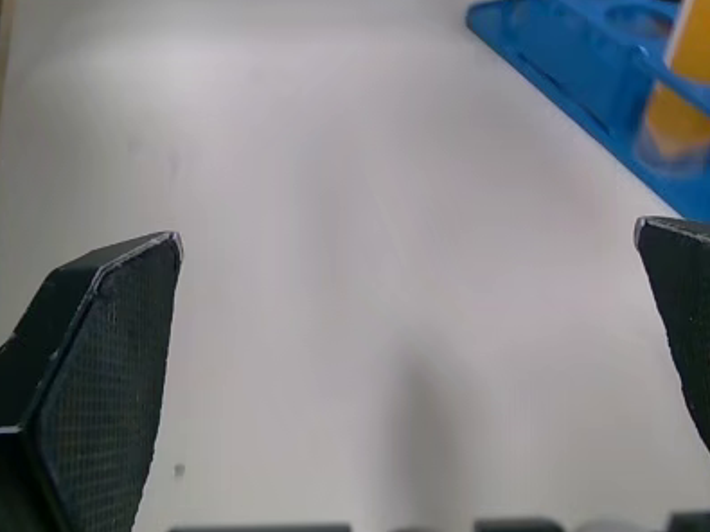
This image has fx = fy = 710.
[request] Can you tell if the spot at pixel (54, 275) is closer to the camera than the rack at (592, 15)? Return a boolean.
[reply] True
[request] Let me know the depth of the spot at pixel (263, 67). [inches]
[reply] 12.8 in
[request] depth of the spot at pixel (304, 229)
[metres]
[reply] 0.253 m
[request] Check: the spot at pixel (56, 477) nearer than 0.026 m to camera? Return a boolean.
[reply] False
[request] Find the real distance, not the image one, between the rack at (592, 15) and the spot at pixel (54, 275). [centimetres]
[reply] 25.5 cm
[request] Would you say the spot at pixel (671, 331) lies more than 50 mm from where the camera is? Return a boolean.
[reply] True
